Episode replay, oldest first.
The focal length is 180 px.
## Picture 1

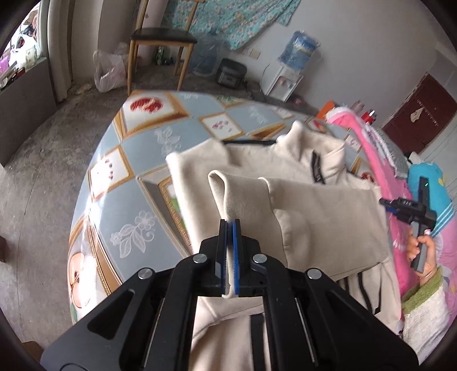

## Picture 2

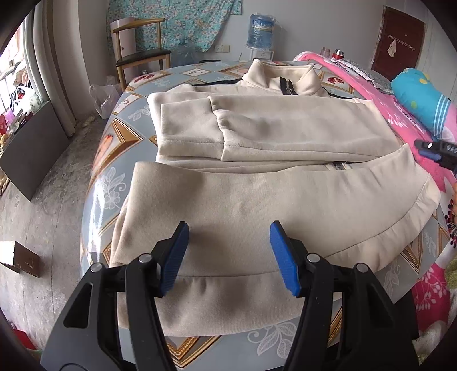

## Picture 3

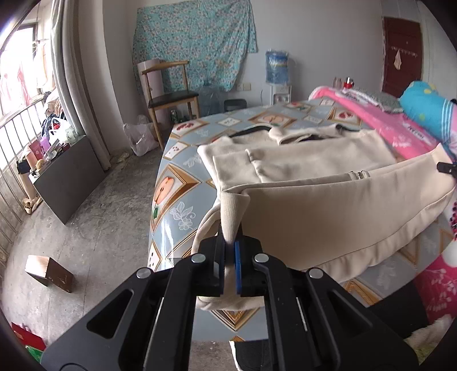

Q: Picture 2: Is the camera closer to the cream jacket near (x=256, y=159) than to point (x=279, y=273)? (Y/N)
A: N
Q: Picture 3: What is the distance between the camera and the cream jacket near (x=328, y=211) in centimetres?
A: 15.8
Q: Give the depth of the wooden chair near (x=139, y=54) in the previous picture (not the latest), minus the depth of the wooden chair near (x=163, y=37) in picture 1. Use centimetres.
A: 26.5
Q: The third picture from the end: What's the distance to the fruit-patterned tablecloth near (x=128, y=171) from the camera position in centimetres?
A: 19.7
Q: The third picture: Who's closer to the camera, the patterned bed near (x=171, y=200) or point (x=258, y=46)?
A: patterned bed near (x=171, y=200)
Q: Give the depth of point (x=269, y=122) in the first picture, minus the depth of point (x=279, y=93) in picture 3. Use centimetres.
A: -134.4
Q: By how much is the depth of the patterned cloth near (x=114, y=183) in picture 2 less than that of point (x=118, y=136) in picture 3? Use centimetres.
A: 121.9
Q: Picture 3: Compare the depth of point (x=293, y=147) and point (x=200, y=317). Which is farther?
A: point (x=293, y=147)
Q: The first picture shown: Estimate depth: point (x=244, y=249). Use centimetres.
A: 9.1
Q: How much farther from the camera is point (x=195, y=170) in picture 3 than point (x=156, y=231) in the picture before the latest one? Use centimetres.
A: 23.7
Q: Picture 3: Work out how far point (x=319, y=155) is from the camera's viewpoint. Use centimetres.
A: 34.5
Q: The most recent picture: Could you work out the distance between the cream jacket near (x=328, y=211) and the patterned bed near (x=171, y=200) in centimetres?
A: 25.1
